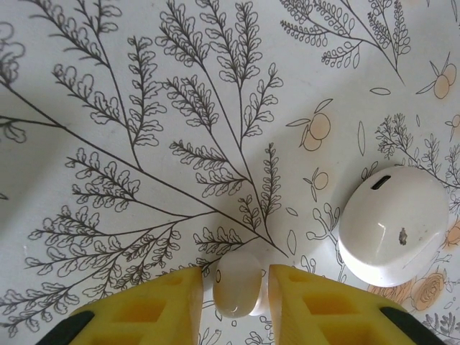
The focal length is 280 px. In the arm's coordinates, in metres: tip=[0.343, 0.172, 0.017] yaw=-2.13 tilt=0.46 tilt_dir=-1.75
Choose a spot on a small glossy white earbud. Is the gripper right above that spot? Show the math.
Small glossy white earbud: at (238, 289)
Spot straight below the gripper: (235, 279)
Gap right in the image ≈ -0.001 m
Gap up in the image ≈ -0.001 m
Image right, in the arm's axes = (cos(yaw), sin(yaw)) = (cos(-2.13), sin(-2.13)) = (-0.531, -0.848)
Image up, in the arm's axes = (-sin(yaw), cos(yaw)) = (0.848, -0.531)
Move = gap right × image right + gap up × image up = -0.001 × (-0.531, -0.848) + (-0.001) × (0.848, -0.531) = (0.000, 0.001) m
Goal = tip + move = (0.343, 0.172) + (0.000, 0.001) = (0.343, 0.173) m
Length of the move = √(0.000² + 0.001²) = 0.001 m
Lined up (within 0.02 m)? 0.001 < 0.02, so yes
